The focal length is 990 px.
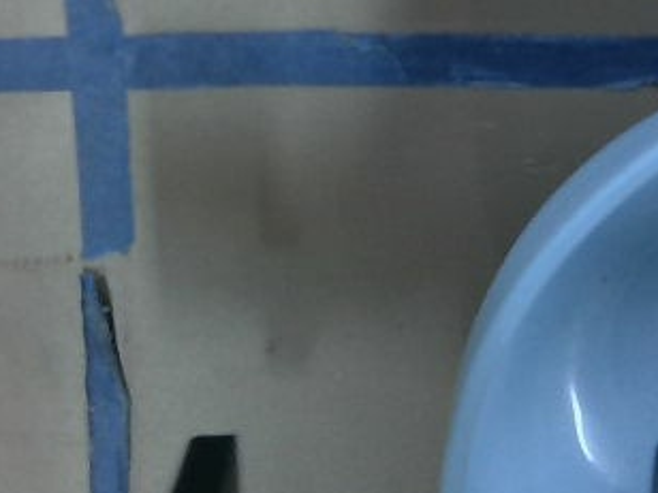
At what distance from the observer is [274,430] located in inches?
8.35

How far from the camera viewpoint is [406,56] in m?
0.18

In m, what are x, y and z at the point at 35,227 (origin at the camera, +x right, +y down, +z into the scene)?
(-0.058, -0.004, 0.196)

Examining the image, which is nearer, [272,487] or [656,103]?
[656,103]

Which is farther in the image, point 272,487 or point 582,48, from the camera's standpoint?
point 272,487

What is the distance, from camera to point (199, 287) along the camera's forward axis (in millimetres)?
201

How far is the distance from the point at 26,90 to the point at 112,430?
7.3 cm

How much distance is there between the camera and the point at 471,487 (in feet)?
0.53

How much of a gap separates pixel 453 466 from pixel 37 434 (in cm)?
10.4

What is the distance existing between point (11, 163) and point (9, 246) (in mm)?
17

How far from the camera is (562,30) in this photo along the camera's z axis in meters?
0.18

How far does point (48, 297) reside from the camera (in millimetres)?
201

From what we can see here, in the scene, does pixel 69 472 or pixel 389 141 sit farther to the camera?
pixel 69 472

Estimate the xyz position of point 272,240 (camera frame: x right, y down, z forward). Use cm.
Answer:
(-1.1, -0.1, 19.7)

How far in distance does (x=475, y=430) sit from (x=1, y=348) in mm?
106

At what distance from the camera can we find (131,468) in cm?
21.5

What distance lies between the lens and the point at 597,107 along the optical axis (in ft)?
0.62

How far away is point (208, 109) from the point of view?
189 millimetres

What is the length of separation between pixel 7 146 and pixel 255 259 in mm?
53

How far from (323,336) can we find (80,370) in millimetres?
51

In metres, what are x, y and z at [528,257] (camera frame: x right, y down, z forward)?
(0.027, 0.001, 0.135)
